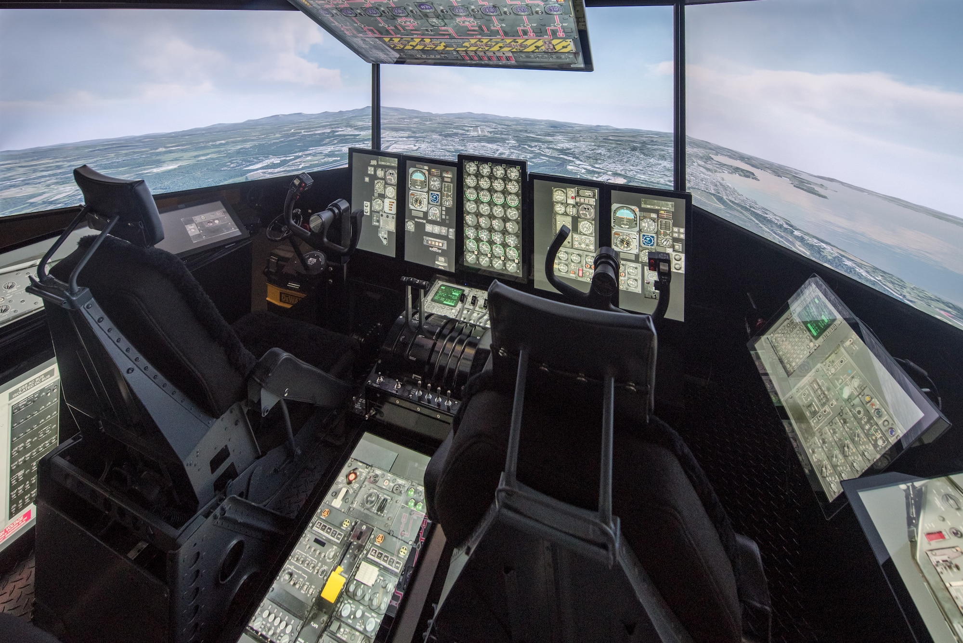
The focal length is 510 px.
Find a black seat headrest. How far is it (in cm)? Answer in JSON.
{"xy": [575, 346], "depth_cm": 73.3}
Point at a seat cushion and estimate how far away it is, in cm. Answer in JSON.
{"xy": [298, 342], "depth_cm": 189.1}
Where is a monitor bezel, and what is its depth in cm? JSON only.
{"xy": [523, 218], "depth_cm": 193.6}
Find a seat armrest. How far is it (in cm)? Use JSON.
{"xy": [293, 382], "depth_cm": 153.9}
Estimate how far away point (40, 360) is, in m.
1.527
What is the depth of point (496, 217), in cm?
199.6
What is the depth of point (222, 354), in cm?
131.2
